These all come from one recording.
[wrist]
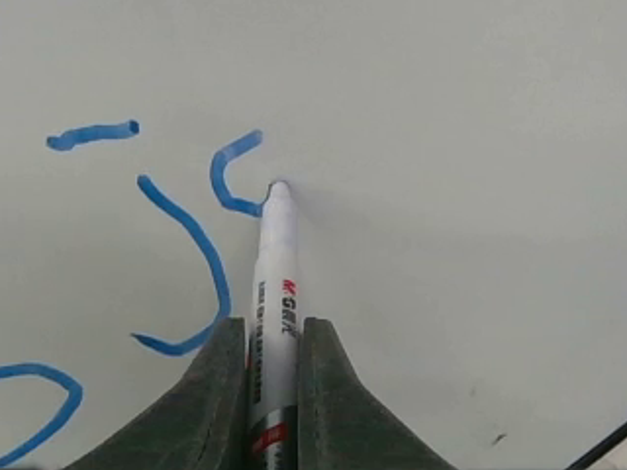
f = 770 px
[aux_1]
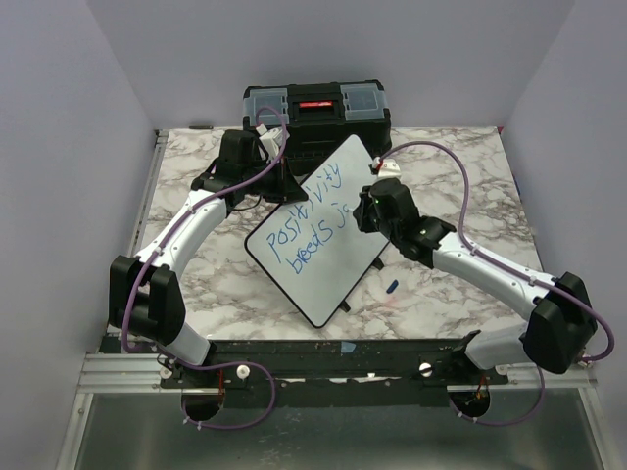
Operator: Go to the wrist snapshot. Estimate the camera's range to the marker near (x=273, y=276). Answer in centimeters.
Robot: 15.4
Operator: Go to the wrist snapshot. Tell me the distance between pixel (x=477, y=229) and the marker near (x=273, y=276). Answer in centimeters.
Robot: 8.1
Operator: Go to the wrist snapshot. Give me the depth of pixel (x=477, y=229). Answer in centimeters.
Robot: 21.4
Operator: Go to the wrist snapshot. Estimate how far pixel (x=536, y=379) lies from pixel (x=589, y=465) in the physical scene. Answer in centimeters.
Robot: 5.3
